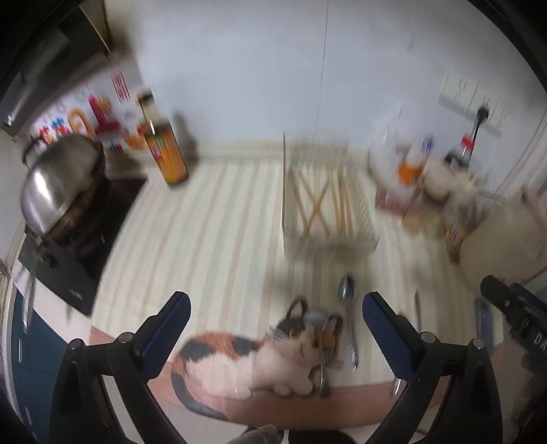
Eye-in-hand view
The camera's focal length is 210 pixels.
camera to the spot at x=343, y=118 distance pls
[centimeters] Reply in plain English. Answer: Measured from the camera, the spot at x=343, y=118 is 38.6cm away.
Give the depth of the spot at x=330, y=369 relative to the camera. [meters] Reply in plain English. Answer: Along the camera's viewing axis, the spot at x=330, y=369 is 0.266m out.
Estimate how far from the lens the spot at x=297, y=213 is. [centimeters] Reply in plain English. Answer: The spot at x=297, y=213 is at a depth of 42.0cm.
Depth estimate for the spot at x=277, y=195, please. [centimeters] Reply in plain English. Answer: The range from the camera to the spot at x=277, y=195 is 44.7cm.
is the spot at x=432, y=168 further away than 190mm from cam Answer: yes
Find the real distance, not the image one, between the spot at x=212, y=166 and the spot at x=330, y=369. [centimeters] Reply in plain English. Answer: The real-world distance between the spot at x=212, y=166 and the spot at x=330, y=369 is approximately 51.1cm.
